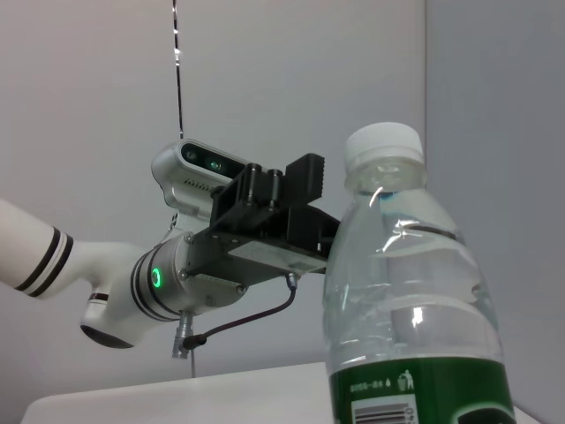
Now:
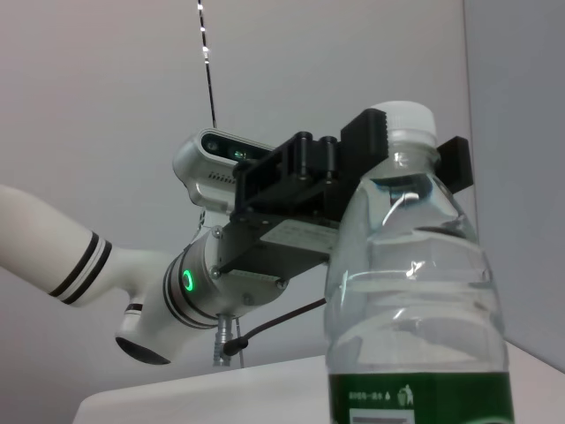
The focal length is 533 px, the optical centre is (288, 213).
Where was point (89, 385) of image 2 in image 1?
[39, 381]
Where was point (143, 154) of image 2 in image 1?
[110, 155]
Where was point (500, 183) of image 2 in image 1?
[450, 206]
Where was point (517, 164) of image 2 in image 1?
[466, 190]
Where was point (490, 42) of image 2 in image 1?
[448, 75]
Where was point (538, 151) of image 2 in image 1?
[484, 180]
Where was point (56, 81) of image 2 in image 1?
[28, 78]
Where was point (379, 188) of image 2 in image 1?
moved
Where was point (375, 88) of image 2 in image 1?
[340, 109]
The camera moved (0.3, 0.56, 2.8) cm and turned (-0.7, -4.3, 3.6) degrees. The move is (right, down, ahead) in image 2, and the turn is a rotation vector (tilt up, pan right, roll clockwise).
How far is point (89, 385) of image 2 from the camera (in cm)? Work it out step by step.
In image 1: (39, 381)
Lens distortion: small
With the camera's turn undone = (39, 381) rotated by (0.7, 4.3, -3.6) degrees = (97, 382)
Disparity in x = 97 - 89 = 8 px, too small to triangulate
Depth: about 74.2 cm
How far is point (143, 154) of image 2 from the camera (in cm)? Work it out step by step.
In image 1: (110, 155)
Lens distortion: small
With the camera's turn undone = (110, 155) rotated by (0.7, 4.3, -3.6) degrees = (150, 160)
Disparity in x = 150 - 143 = 7 px, too small to triangulate
Depth: about 72.8 cm
